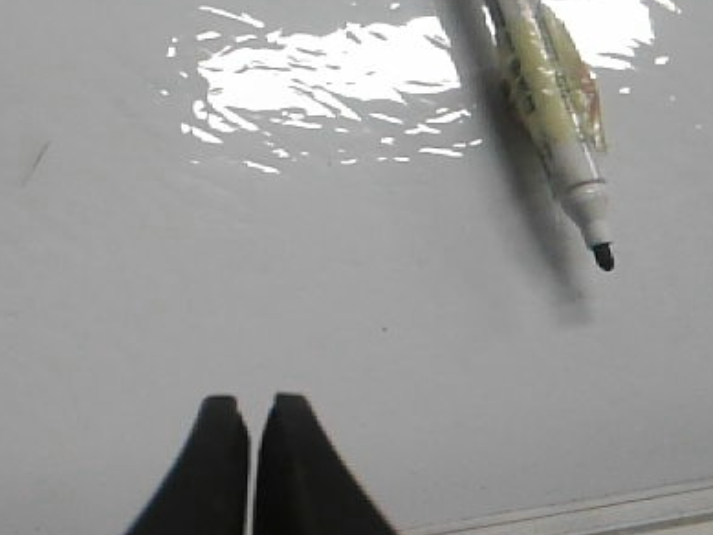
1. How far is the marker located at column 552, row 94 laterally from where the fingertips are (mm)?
93 millimetres right
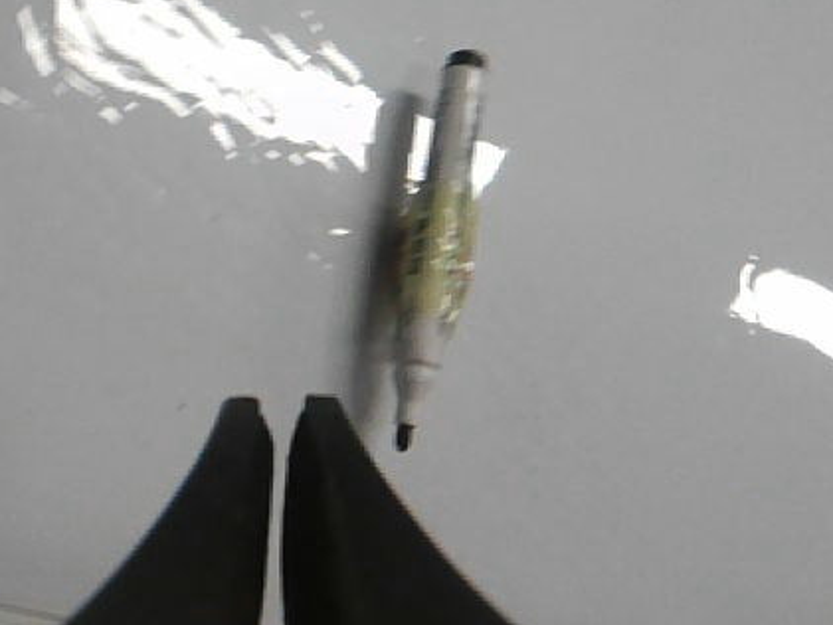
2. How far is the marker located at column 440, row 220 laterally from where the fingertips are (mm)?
52 millimetres right
